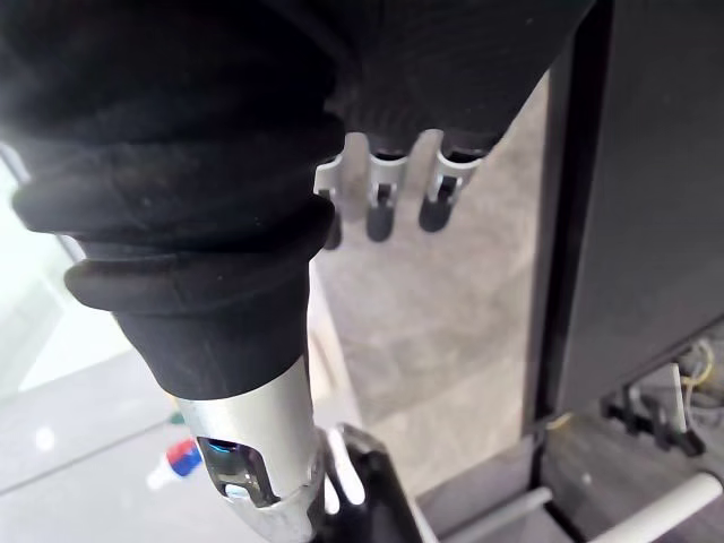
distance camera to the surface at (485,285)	23.7 centimeters.
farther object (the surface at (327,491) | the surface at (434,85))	The surface at (327,491).
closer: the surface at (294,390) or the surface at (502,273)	The surface at (294,390).
